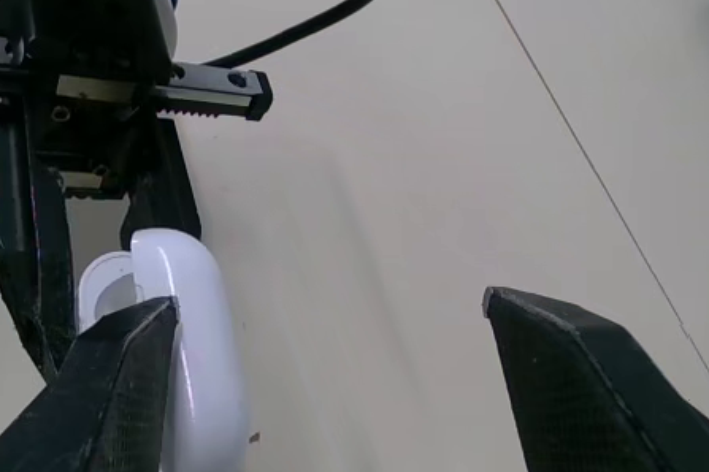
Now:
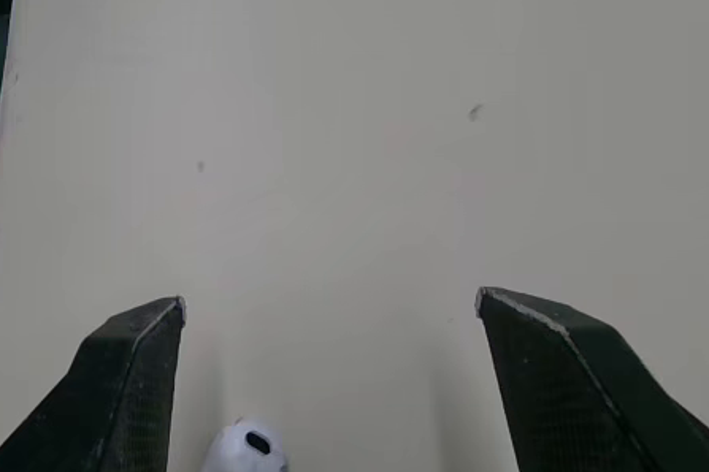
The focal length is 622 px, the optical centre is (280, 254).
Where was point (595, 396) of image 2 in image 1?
on the gripper
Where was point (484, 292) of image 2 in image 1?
on the gripper
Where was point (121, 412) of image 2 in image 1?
on the gripper
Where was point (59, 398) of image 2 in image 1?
on the gripper
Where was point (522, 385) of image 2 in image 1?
on the gripper
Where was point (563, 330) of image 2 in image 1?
on the gripper
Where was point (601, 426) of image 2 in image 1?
on the gripper
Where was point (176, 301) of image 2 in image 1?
on the gripper
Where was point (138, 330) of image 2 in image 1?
on the gripper
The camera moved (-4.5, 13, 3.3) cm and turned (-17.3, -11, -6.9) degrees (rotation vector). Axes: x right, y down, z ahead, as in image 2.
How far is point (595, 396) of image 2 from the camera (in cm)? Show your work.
In image 1: it moves with the camera, so can't triangulate
Depth by eye ≈ 6.8 cm
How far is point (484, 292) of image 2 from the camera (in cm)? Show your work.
In image 1: it moves with the camera, so can't triangulate
Depth by eye ≈ 10.6 cm
